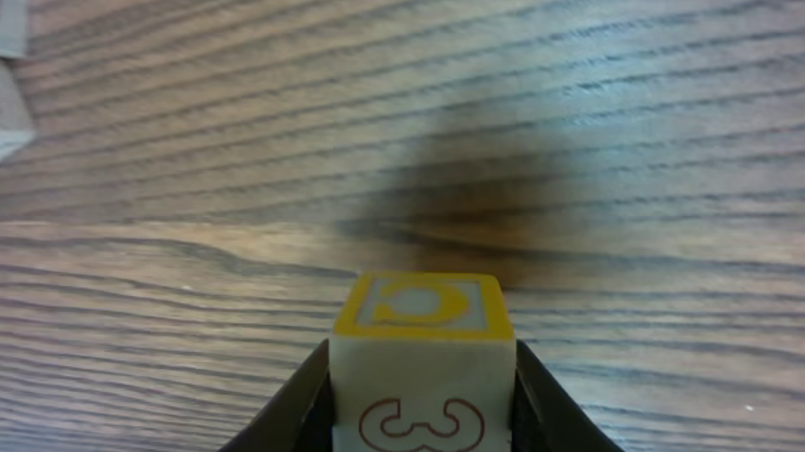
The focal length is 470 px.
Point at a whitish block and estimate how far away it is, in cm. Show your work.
Location: (422, 344)
Edges: (331, 364), (515, 364)
Apparent span = 515 - 331 = 184 px
Physical span ~ 3.0 cm
Depth = focal length * physical span / apparent span = 470 * 3.0 / 184 = 7.7 cm
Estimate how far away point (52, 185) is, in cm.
15.5
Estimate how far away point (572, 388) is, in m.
0.12
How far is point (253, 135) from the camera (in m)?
0.14
